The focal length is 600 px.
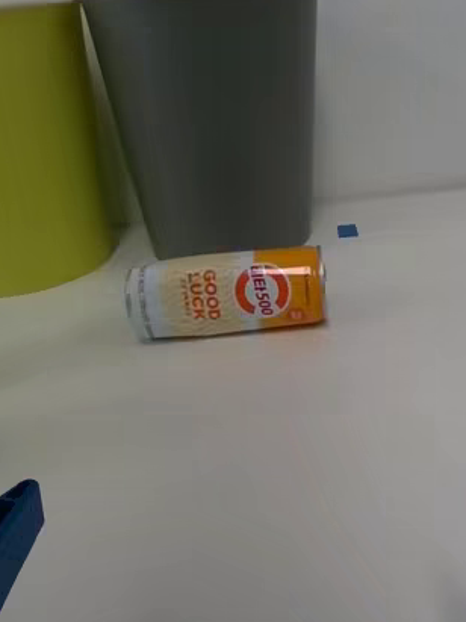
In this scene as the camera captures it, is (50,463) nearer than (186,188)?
Yes

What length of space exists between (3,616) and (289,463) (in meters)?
0.137

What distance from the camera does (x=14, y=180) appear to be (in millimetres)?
498

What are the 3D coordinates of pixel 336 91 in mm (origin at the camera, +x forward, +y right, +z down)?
(614, 108, -228)

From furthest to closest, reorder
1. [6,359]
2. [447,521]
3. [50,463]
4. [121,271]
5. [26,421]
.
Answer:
[121,271]
[6,359]
[26,421]
[50,463]
[447,521]

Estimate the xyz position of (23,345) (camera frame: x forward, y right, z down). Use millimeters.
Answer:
(446, -154, 26)

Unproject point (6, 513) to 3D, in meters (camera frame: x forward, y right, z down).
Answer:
(0.134, -0.051, 0.045)

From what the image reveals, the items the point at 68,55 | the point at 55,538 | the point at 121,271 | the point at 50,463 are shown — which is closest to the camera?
the point at 55,538

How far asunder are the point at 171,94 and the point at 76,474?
298 millimetres

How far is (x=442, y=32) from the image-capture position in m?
0.586

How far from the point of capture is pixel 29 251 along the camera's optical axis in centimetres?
52.8

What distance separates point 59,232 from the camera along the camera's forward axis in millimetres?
535

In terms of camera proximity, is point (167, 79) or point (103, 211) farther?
point (103, 211)

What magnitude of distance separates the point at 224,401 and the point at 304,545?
0.381 ft

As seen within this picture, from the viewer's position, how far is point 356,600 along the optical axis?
0.214 meters

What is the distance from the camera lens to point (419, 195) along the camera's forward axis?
657mm

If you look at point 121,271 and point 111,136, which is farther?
point 111,136

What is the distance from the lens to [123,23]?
17.40 inches

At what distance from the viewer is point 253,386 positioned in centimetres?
35.3

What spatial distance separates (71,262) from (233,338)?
8.40 inches

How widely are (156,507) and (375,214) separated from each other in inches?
17.06

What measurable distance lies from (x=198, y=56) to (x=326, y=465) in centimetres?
31.5

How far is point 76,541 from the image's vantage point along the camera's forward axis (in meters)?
0.261
